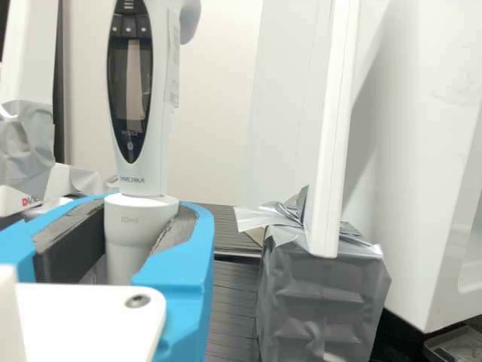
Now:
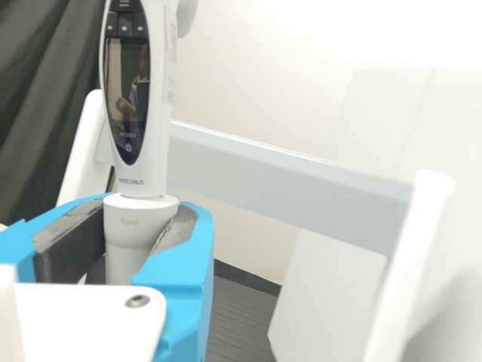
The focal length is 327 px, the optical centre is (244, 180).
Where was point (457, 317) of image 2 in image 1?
[391, 46]
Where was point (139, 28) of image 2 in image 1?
moved
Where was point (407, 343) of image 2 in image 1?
[356, 103]
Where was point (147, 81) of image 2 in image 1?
moved
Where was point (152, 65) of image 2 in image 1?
moved
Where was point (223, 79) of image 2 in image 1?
hidden
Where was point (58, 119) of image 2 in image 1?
out of view
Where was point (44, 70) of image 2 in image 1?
out of view
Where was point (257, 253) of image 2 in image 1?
[206, 197]
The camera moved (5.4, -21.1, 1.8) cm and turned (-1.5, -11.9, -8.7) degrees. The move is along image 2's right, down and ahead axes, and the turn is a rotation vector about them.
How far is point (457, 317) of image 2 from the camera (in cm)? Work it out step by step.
Same point in image 1: (391, 46)
Lens distortion: small
Corrected for the turn = (391, 46) rotated by (1.5, 11.9, 8.7) degrees = (508, 50)
Disparity in y = 50 - 317 = -267 px
Pixels from centre = 50 - 180 = -130 px
Depth = (focal length × move down - pixels from centre × move ahead) / disparity = (327 × (-21.1) - (-130) × 1.8) / (-267) = (-6899.7 - (-234)) / (-267) = -6665.7 / (-267) = 25.0 cm
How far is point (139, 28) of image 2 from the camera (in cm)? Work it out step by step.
Same point in image 1: it moved, so can't triangulate
Depth ≈ 9.9 cm
